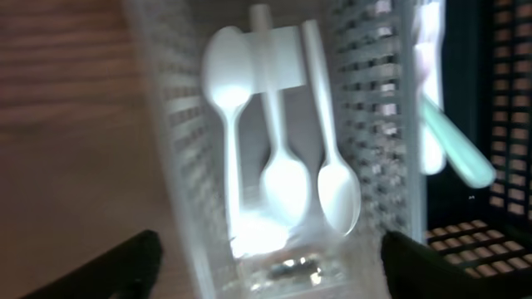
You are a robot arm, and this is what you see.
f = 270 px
State the gripper-frame displacement from the fingertips to the smooth white handle at [311, 30]. (Unit: metres) -> right 0.033, up 0.064 and forward 0.154
How far away from the fingertips is the white spoon at [338, 186]? (Unit: metres) Just the number. -> 0.144
